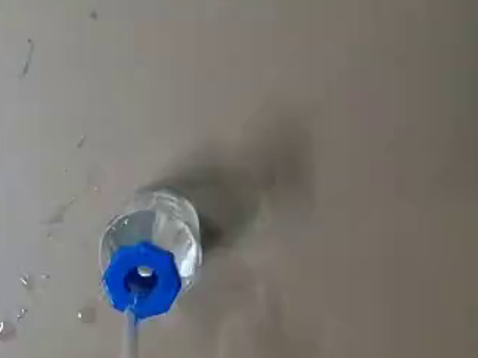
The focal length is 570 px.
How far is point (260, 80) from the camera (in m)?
0.343
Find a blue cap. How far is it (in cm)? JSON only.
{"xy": [152, 292], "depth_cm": 26.6}
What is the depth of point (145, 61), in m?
0.343
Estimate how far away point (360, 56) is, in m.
0.338
